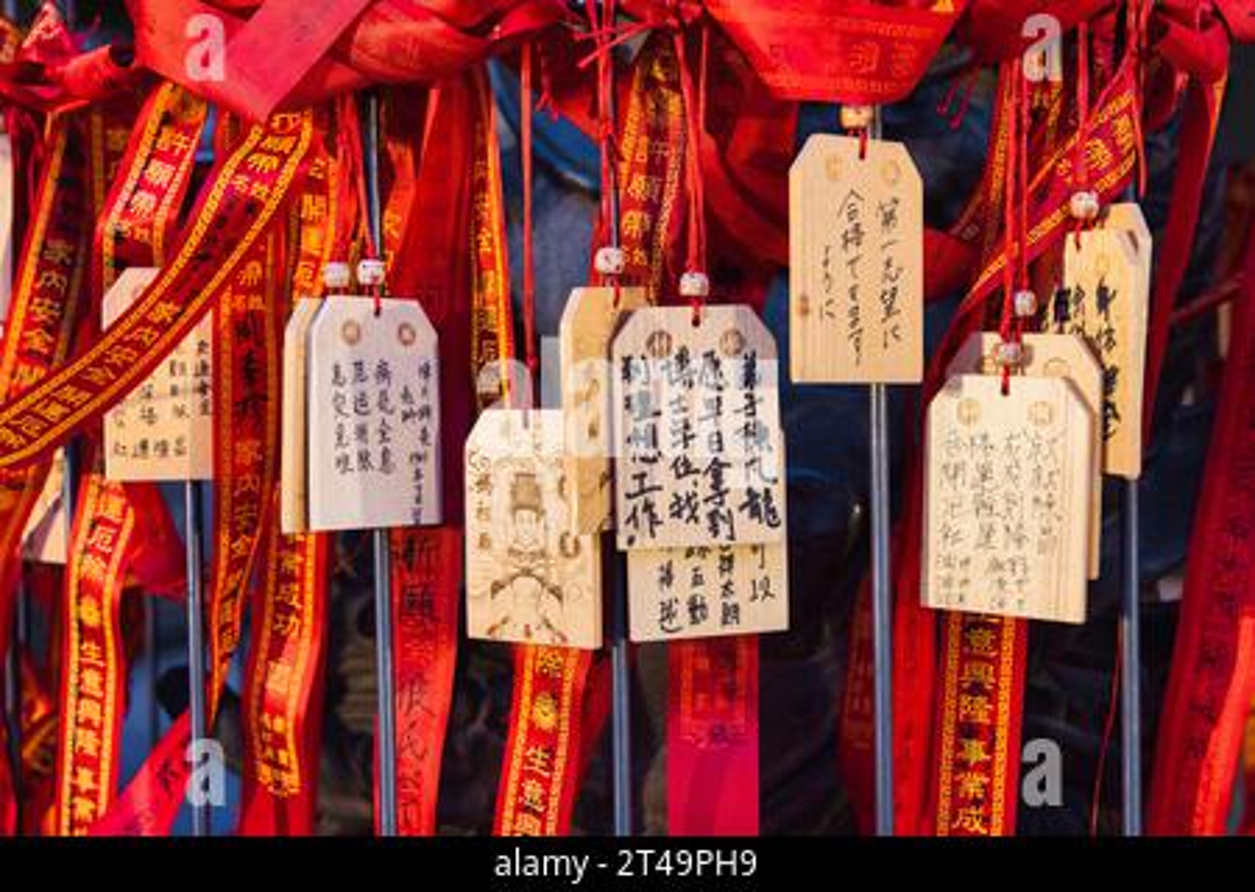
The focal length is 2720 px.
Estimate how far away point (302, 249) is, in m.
1.218
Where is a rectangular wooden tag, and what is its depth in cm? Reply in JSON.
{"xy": [854, 263], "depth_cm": 108.6}
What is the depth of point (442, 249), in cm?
119.2
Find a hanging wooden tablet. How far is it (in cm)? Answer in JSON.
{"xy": [1111, 333], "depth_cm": 108.8}
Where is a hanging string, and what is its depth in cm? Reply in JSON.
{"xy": [528, 218], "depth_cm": 114.8}
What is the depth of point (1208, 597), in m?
1.185
